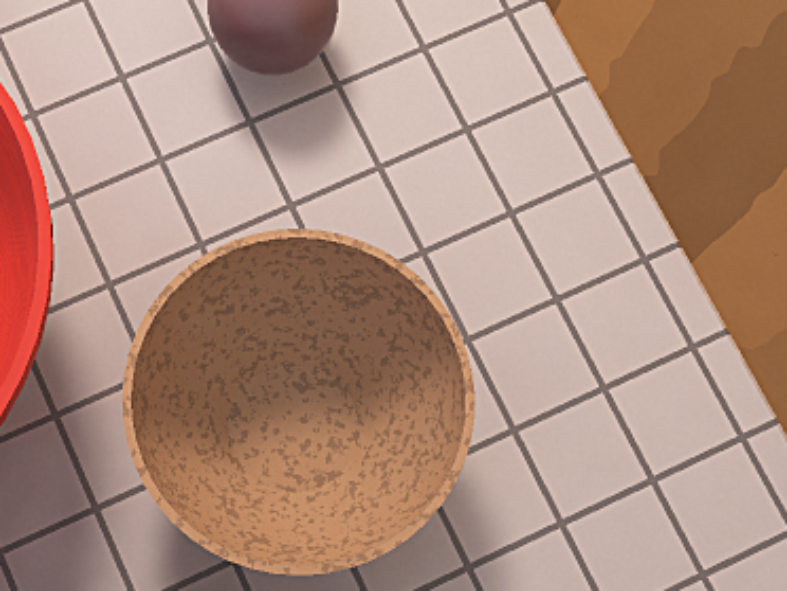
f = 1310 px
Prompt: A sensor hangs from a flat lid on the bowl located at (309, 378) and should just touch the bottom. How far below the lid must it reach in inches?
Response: 2

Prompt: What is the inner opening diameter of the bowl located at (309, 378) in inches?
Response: 4

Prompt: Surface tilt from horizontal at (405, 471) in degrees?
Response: 56

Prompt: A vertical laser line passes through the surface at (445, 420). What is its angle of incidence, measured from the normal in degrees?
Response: 70

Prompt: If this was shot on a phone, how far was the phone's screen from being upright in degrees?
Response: 73

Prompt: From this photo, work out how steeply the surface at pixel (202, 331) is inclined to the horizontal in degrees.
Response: 58

